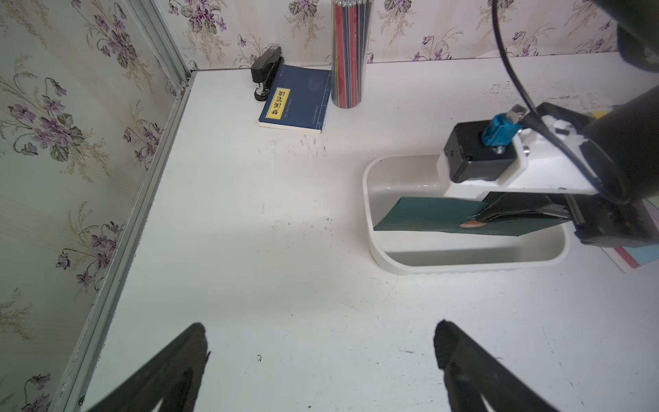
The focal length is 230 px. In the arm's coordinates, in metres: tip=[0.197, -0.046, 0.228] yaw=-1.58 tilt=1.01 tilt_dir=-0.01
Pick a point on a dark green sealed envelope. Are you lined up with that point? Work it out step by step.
Dark green sealed envelope: at (428, 217)
Going straight down, the gripper lands at: (326, 345)
Gap right in the image ≈ 0.133 m
Gap up in the image ≈ 0.132 m
Image right, in the arm's axes = (cos(yaw), sin(yaw)) = (cos(-1.58), sin(-1.58)) = (-0.009, -1.000)
Image up, in the arm's axes = (-sin(yaw), cos(yaw)) = (1.000, -0.009)
Move = gap right · image right + gap up · image up = 0.133 · (-0.009, -1.000) + 0.132 · (1.000, -0.009) = (0.131, -0.134) m
New position = tip + move = (0.197, -0.046) + (0.131, -0.134) = (0.328, -0.180) m
Distance to move = √(0.131² + (-0.134)²) = 0.187 m
Lined up (within 0.02 m)? 0.187 ≥ 0.02, so no
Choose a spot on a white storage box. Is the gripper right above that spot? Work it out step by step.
White storage box: at (463, 266)
Going straight down, the gripper lands at: (326, 345)
Gap right in the image ≈ 0.178 m
Gap up in the image ≈ 0.081 m
Image right, in the arm's axes = (cos(yaw), sin(yaw)) = (cos(-1.58), sin(-1.58)) = (-0.009, -1.000)
Image up, in the arm's axes = (-sin(yaw), cos(yaw)) = (1.000, -0.009)
Move = gap right · image right + gap up · image up = 0.178 · (-0.009, -1.000) + 0.081 · (1.000, -0.009) = (0.079, -0.179) m
New position = tip + move = (0.197, -0.046) + (0.079, -0.179) = (0.276, -0.225) m
Distance to move = √(0.079² + (-0.179)²) = 0.196 m
Lined up (within 0.02 m)? 0.196 ≥ 0.02, so no
